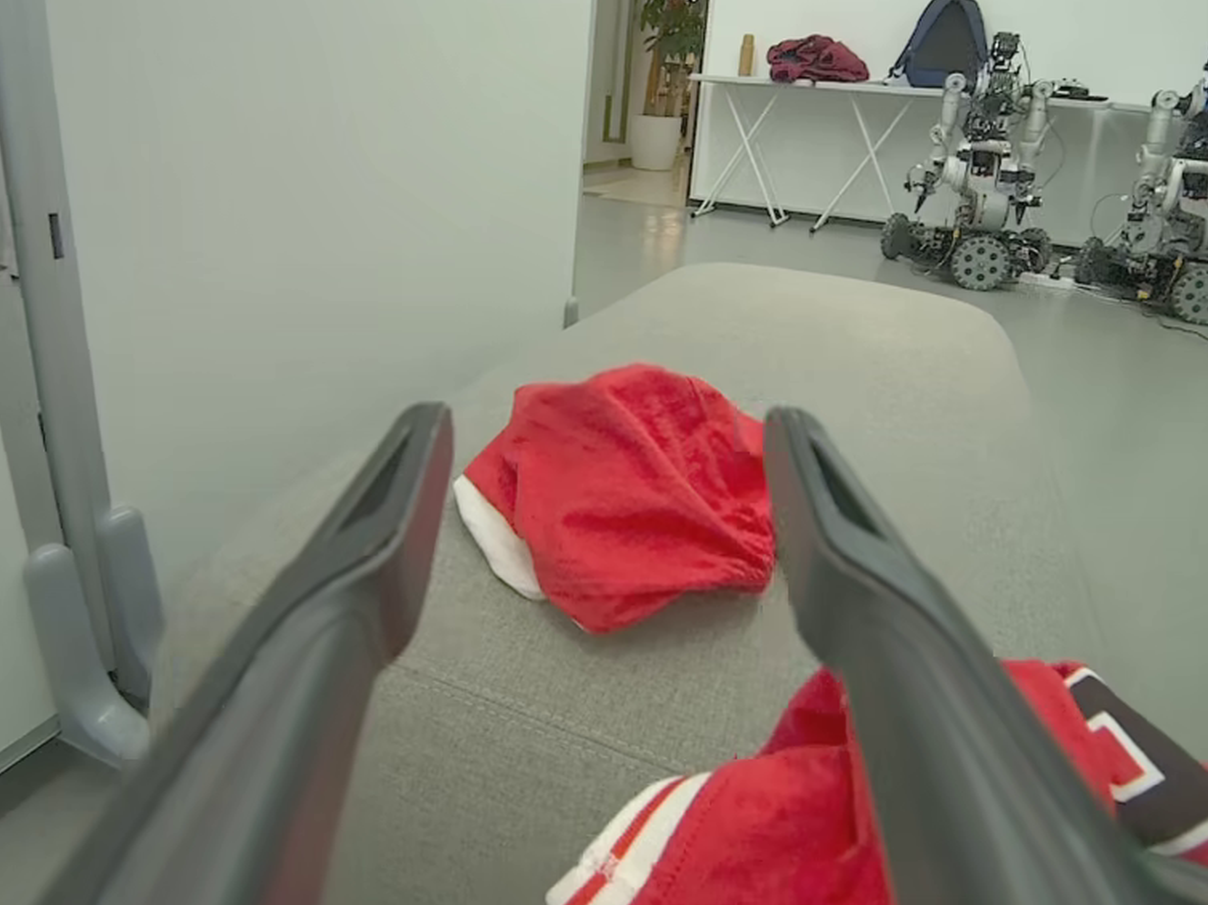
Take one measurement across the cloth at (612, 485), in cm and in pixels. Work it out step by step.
Real span ≈ 13.2 cm
Edge pixels: (591, 377), (639, 619)
Span in pixels = √((639 - 591)² + (619 - 377)²) = 247 px
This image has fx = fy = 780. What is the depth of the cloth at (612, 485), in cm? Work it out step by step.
Distance from the camera = focal length × real span / span in pixels = 780 × 13.2 / 247 = 41.7 cm
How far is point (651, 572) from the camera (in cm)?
38.5
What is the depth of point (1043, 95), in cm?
317.1
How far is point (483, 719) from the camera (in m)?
0.38
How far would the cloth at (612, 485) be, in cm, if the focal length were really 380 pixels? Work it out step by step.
Distance from the camera = focal length × real span / span in pixels = 380 × 13.2 / 247 = 20.3 cm
